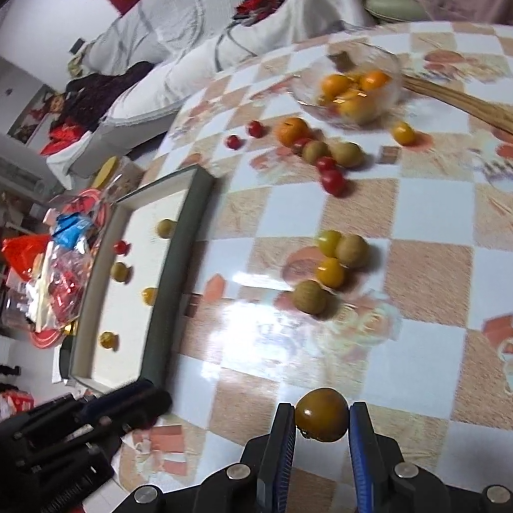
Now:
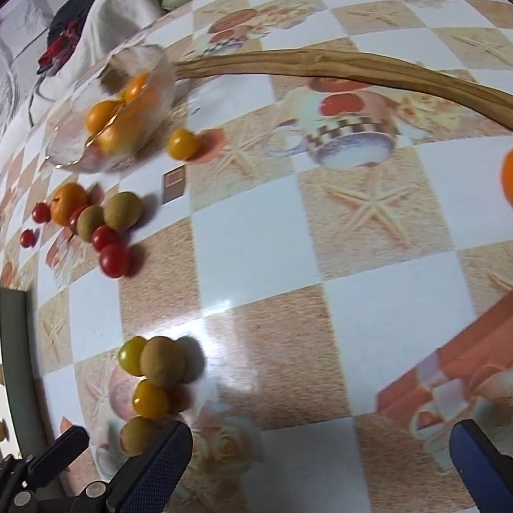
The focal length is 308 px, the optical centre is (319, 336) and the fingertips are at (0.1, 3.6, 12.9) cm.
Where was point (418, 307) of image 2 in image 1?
out of view
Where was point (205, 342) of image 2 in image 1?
[385, 253]
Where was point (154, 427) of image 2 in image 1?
[325, 292]
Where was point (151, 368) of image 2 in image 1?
[347, 252]
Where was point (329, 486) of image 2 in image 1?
[431, 372]
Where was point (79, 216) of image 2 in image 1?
[307, 143]
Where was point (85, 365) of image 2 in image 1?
[267, 240]
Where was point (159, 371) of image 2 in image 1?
[353, 255]
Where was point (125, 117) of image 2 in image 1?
[370, 97]
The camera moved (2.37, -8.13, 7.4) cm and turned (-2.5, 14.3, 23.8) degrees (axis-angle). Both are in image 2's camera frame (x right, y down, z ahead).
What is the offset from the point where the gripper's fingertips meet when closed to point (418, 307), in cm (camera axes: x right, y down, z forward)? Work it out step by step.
In image 1: out of view, so can't triangulate
Estimated depth ≈ 13.5 cm
Right of the camera ≈ 4.5 cm
Down from the camera ≈ -1.3 cm
Offset = (right, down, depth) - fingertips = (4.5, -1.3, 13.5) - (0.1, 3.6, 12.9) = (4.4, -4.9, 0.6) cm
Between the fingers? no
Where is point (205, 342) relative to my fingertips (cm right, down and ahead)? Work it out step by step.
In image 1: (385, 253)
Lens distortion: small
With the camera's turn undone = (385, 253) rotated by (2.5, -14.3, -23.8) degrees = (268, 235)
Shift in y = 235 - 342 = -107 px
Pixels from centre = 235 - 336 = -101 px
Depth = (focal length * move down - pixels from centre * move ahead) / shift = (308 * (-8.13) - (-101) * 7.4) / (-107) = (-2504.04 - (-747.4)) / (-107) = -1756.64 / (-107) = 16.4 cm
Right of the camera ≈ -6.4 cm
Down from the camera ≈ 0.4 cm
Offset = (right, down, depth) - fingertips = (-6.4, 0.4, 16.4) - (0.1, 3.6, 12.9) = (-6.5, -3.2, 3.5) cm
Between the fingers? no
